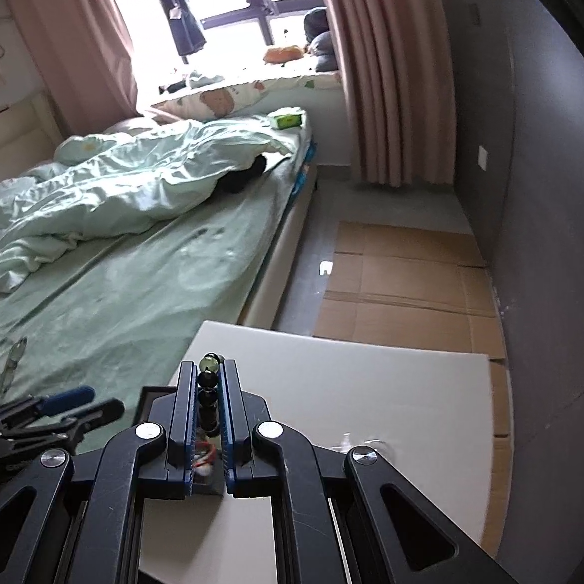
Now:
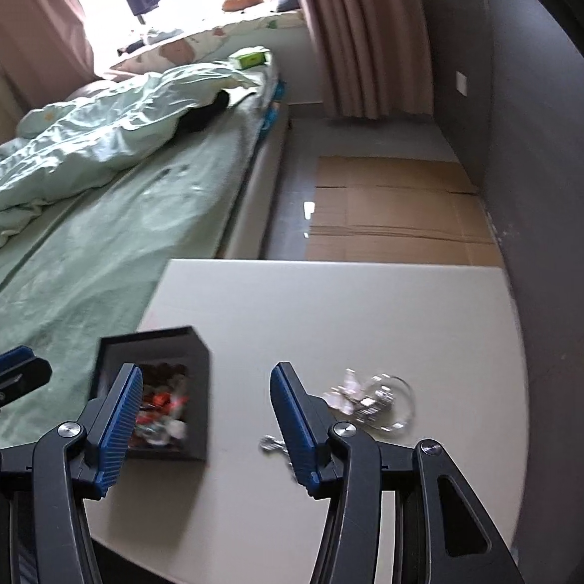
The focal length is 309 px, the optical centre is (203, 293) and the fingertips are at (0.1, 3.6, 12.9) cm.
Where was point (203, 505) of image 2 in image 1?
[216, 533]
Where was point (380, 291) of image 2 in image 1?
[379, 371]
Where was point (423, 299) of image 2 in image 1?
[413, 380]
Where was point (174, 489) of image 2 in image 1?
[191, 520]
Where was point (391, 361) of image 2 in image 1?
[382, 429]
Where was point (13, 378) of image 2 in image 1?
[95, 413]
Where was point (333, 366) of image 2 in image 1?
[331, 428]
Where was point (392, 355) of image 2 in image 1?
[383, 424]
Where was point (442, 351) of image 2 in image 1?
[424, 423]
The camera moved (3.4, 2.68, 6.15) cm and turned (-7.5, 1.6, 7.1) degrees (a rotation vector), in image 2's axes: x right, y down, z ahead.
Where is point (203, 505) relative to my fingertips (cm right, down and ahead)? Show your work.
Same point in image 1: (216, 533)
Lens distortion: too large to triangulate
Depth by eye: about 22.0 cm
Right of the camera: about 0.0 cm
Down from the camera: about 18.3 cm
Offset = (right, down, depth) - fingertips = (0.0, 18.3, 22.0) - (0.1, 3.6, 12.9) = (-0.1, 14.7, 9.1) cm
Is that point where the fingertips would close? no
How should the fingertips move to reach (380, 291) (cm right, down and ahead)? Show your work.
Same point in image 1: (379, 371)
Lens distortion: too large to triangulate
Depth by eye: about 28.2 cm
Right of the camera: about 18.3 cm
Down from the camera: about -0.1 cm
Offset = (right, down, depth) - fingertips = (18.3, -0.1, 28.2) - (0.1, 3.6, 12.9) = (18.2, -3.7, 15.3) cm
Is that point where the fingertips would close? no
